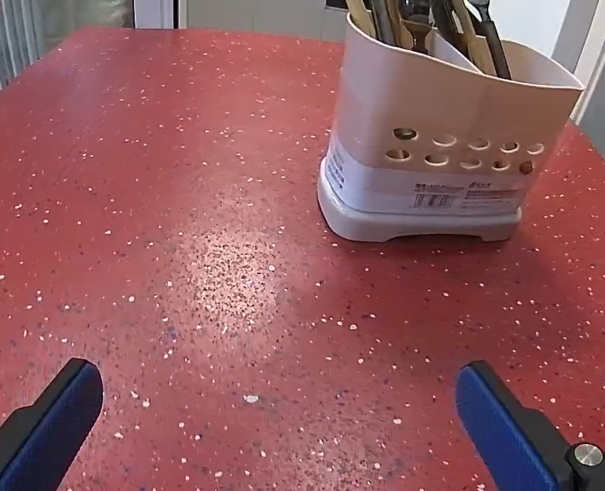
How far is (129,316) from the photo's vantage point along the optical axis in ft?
0.714

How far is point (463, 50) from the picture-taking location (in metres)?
0.248

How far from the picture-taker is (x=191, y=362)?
0.205 meters

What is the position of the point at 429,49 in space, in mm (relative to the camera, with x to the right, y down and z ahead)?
(85, -129, 253)

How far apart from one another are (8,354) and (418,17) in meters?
0.319

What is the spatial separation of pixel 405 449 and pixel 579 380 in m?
0.131

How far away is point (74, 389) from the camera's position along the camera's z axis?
0.089 meters

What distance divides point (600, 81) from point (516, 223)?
1.234 feet

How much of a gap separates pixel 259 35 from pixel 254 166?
34.2 cm

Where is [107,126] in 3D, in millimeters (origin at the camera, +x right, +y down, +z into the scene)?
(-176, -108, 348)

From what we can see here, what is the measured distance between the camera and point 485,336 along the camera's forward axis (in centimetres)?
23.7

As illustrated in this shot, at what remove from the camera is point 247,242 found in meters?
0.268

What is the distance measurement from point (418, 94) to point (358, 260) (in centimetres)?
11.0

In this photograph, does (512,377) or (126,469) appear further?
(512,377)

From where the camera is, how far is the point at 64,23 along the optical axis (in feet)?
2.146

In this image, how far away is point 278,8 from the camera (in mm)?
1840

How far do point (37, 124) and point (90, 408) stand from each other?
0.356 metres

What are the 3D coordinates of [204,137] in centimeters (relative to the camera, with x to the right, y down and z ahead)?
(-8.2, -9.2, 34.8)

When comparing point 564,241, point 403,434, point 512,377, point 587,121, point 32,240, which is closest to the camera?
point 403,434

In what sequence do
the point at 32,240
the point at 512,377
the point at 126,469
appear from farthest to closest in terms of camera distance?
1. the point at 32,240
2. the point at 512,377
3. the point at 126,469

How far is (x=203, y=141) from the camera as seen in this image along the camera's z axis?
344mm

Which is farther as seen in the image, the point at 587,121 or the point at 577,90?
the point at 587,121

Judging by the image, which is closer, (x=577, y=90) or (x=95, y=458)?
(x=95, y=458)
